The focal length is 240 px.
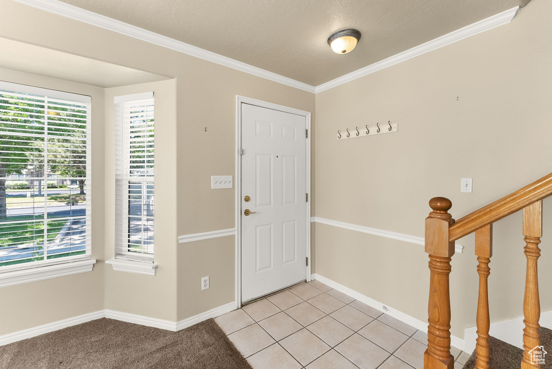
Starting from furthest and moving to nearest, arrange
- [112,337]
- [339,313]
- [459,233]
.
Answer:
[339,313] → [112,337] → [459,233]

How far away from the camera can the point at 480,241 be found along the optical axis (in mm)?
1001

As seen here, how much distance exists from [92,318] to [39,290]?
1.68ft

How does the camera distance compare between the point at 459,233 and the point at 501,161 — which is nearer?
the point at 459,233

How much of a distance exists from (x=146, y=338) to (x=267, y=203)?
1.66 metres

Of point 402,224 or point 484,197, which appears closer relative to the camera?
point 484,197

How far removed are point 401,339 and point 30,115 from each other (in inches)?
147

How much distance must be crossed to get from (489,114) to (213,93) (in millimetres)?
2333

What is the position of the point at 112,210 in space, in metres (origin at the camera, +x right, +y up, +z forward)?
(-1.61, -0.25, 2.34)

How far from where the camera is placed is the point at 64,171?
7.22 ft

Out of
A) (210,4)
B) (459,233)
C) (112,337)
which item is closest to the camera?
(459,233)

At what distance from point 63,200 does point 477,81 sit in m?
3.67

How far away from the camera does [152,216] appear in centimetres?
228

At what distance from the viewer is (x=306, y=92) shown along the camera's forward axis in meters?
3.07

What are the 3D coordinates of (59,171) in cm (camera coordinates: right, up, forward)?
(-199, 12, 218)

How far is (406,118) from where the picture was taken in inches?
89.2

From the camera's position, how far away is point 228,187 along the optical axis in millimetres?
2455

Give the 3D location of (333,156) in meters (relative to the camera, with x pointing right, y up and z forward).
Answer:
(0.72, 0.35, 2.94)

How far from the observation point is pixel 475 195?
1.87 metres

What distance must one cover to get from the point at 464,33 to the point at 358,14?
90cm

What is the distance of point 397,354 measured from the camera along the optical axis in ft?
6.13

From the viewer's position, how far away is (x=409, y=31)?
1925 mm

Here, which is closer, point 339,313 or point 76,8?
point 76,8
